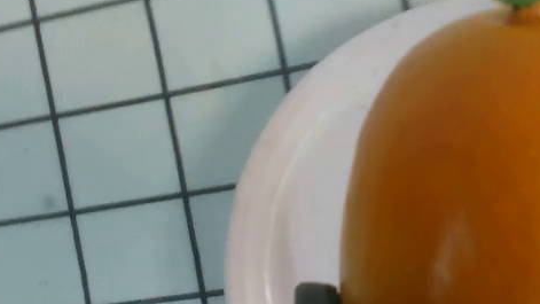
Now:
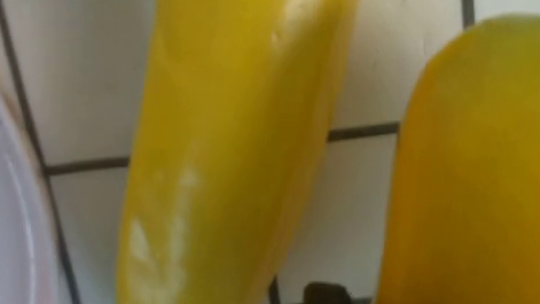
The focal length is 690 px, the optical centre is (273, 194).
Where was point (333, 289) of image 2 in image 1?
on the gripper
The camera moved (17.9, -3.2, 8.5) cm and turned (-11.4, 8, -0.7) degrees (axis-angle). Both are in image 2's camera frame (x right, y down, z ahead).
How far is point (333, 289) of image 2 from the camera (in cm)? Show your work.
Same point in image 1: it moves with the camera, so can't triangulate
Depth by eye: about 11.3 cm
